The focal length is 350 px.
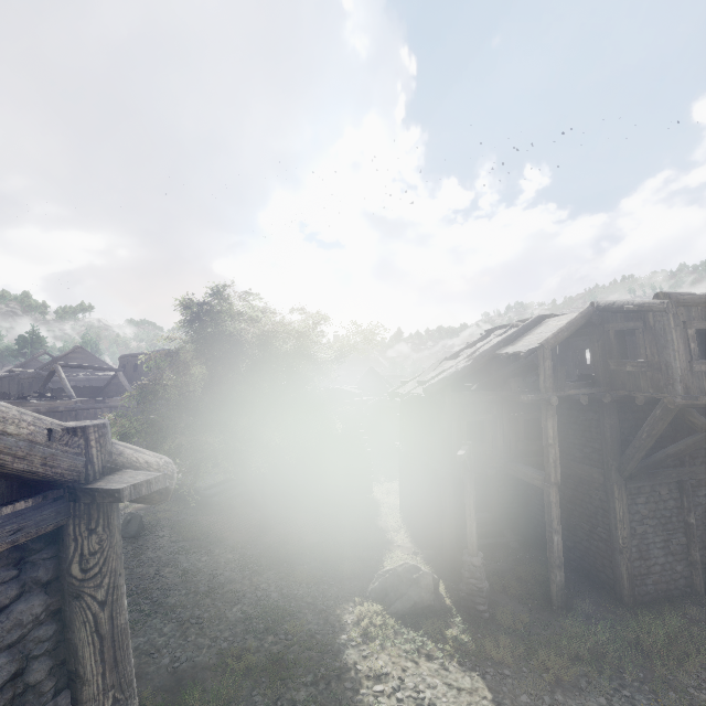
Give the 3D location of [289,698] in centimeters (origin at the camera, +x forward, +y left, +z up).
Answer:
(779, 140, -763)

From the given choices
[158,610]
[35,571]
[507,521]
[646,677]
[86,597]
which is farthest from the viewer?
[507,521]

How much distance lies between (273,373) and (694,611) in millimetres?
15365

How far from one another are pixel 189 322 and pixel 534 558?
1681 cm

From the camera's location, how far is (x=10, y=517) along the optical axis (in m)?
2.65

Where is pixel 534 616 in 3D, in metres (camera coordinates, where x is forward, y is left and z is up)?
(10.98, -5.65, -8.19)

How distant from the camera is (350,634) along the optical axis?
31.5 feet

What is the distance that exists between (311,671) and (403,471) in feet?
33.5

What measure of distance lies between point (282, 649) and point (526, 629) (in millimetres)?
7031

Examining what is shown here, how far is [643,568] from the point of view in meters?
11.4

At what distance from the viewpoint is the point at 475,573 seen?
36.2 ft

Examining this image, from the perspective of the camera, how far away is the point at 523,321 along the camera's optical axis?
1598 centimetres

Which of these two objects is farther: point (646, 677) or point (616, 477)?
point (616, 477)

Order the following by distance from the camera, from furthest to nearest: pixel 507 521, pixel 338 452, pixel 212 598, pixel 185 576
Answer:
pixel 338 452, pixel 507 521, pixel 185 576, pixel 212 598

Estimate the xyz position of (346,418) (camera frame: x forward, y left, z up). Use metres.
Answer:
(20.16, 0.35, -3.75)

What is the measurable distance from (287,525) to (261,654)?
830 centimetres

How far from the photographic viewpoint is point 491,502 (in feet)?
52.5

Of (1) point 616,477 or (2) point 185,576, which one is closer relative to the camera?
(1) point 616,477

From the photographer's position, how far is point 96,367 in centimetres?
3275

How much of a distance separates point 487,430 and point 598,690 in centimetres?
741

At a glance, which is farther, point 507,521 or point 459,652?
point 507,521

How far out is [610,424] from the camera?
464 inches

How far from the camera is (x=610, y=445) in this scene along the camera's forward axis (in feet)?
38.5
